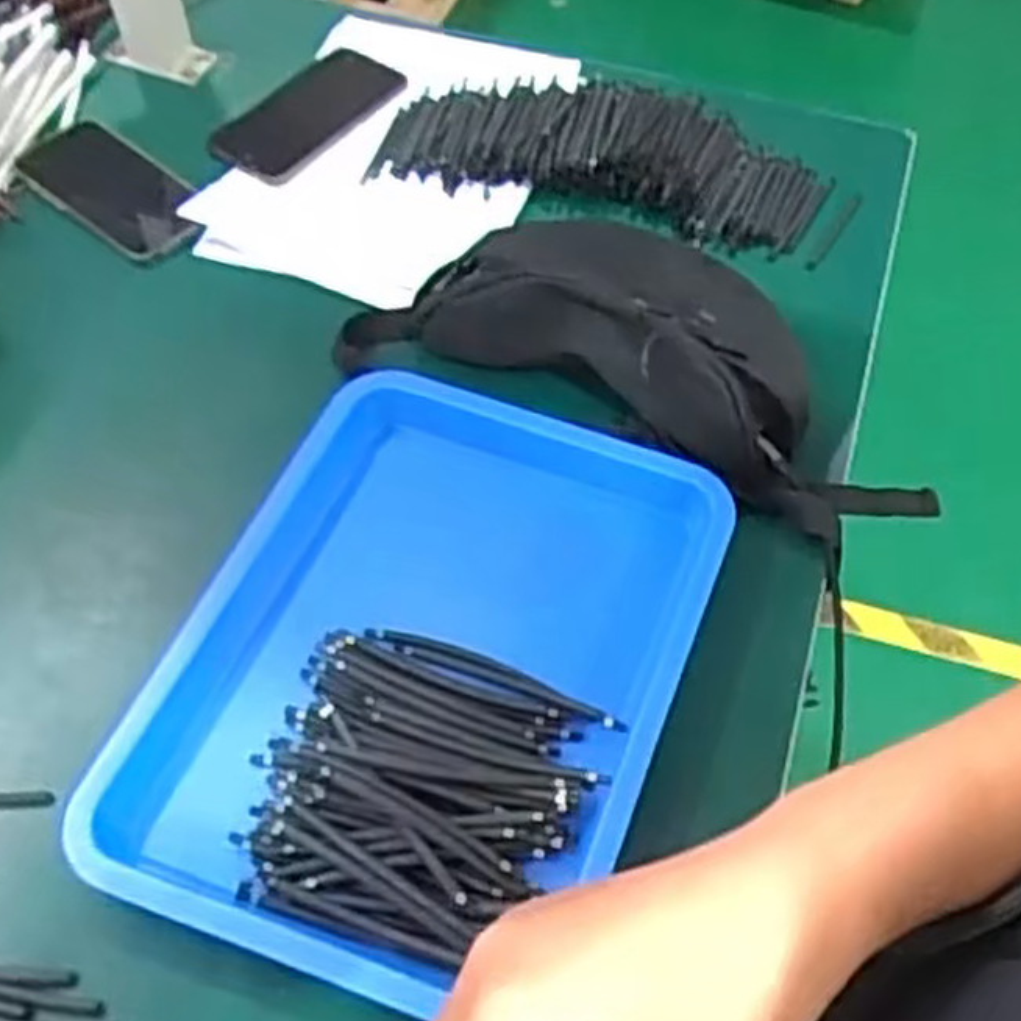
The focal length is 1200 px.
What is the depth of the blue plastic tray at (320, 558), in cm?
68.1
